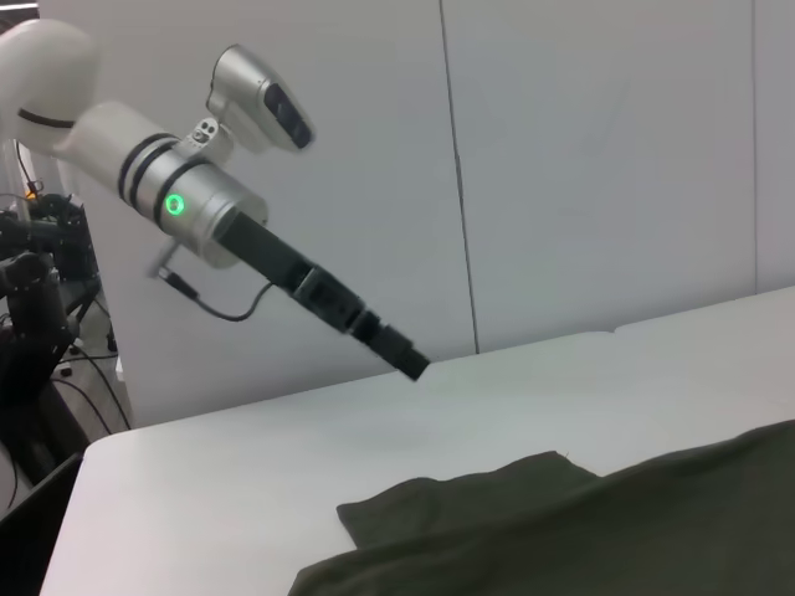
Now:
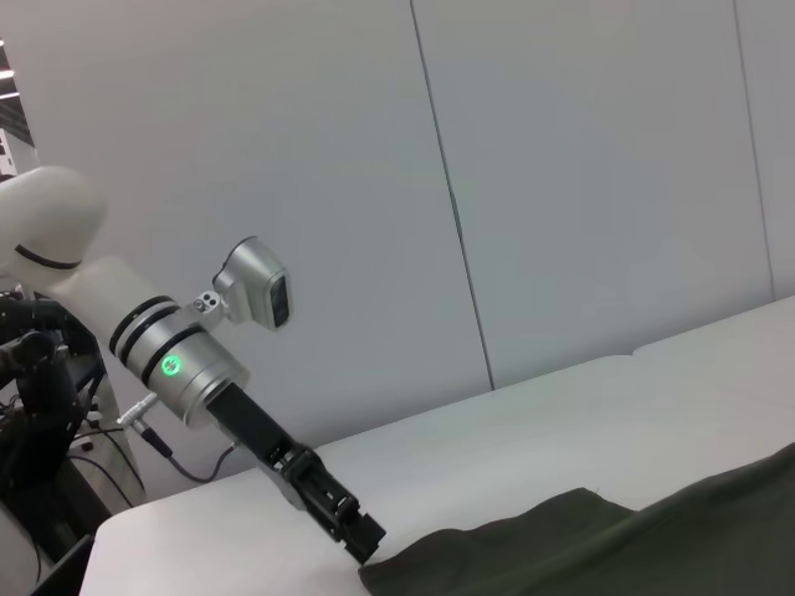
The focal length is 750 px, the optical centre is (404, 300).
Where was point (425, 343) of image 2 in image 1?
[416, 302]
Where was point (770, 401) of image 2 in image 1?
[740, 388]
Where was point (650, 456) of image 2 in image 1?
[620, 428]
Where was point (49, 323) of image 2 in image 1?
[43, 245]
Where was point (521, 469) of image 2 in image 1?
[497, 430]
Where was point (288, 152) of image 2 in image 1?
[301, 100]
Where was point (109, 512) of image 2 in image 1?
[87, 435]
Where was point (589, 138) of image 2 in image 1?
[597, 117]
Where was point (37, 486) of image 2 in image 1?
[19, 405]
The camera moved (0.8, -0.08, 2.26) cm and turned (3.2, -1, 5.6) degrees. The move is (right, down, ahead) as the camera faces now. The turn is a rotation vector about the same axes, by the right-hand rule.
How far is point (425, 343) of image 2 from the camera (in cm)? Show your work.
Same point in image 1: (416, 302)
Lens distortion: small
Without the rotation = (416, 302) rotated by (-3.2, 1, -5.6) degrees = (431, 342)
Disparity in x = 431 - 425 = 6 px, too small to triangulate
Depth by eye ≈ 85.3 cm
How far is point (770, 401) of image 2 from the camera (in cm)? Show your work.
Same point in image 1: (740, 388)
Lens distortion: small
Without the rotation = (740, 388) rotated by (-3.2, 1, -5.6) degrees = (767, 397)
Disparity in y = 397 - 401 = -4 px, too small to triangulate
Depth by eye ≈ 66.6 cm
